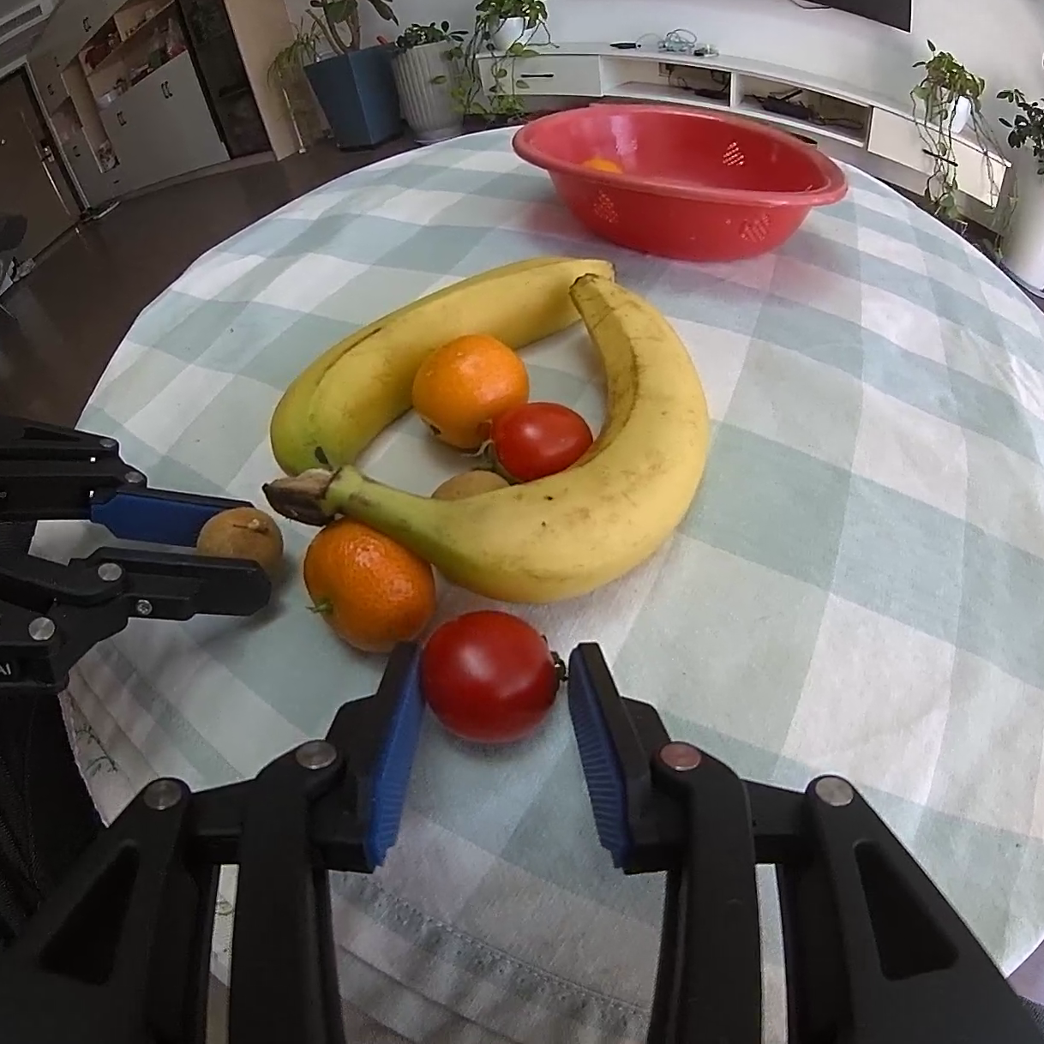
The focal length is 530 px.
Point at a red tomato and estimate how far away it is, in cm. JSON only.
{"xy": [491, 685], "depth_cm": 10.0}
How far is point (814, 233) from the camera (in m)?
0.253
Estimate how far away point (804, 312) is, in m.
0.205
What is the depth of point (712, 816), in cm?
5.8
